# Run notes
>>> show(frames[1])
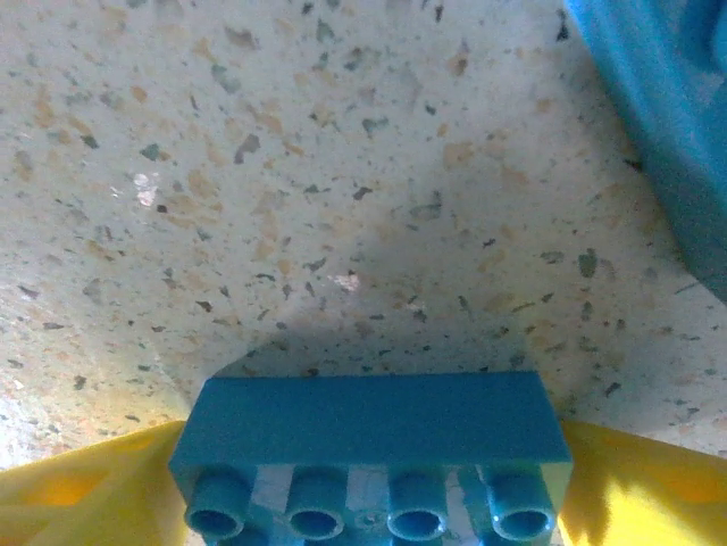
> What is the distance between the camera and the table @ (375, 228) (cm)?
approximately 6.8 centimeters
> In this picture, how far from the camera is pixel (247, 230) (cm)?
approximately 6.9 centimeters
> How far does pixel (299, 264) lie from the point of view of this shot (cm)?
approximately 7.2 centimeters
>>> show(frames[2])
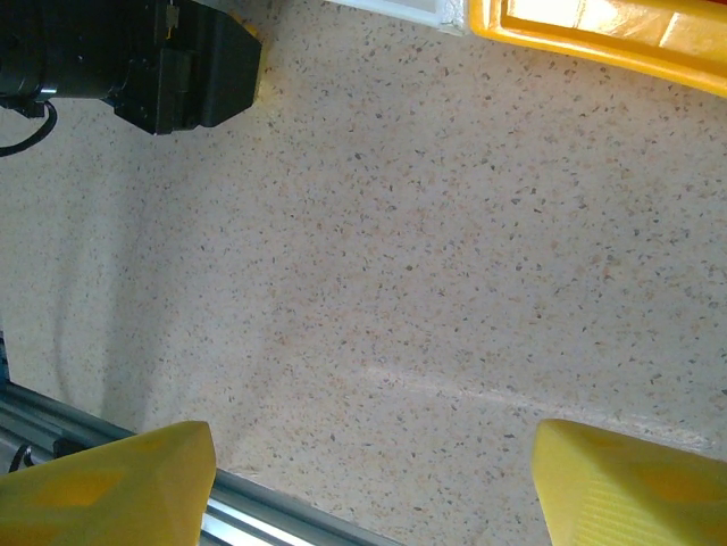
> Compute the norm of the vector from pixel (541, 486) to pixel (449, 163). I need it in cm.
approximately 18.6 centimeters
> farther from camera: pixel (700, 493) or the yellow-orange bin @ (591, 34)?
the yellow-orange bin @ (591, 34)
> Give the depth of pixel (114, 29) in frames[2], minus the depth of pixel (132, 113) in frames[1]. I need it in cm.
14.6 centimeters
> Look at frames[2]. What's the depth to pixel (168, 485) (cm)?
approximately 7.4 centimeters
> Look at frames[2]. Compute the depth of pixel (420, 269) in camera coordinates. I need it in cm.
approximately 26.1 centimeters
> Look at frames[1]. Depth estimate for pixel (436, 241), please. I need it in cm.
approximately 6.9 centimeters
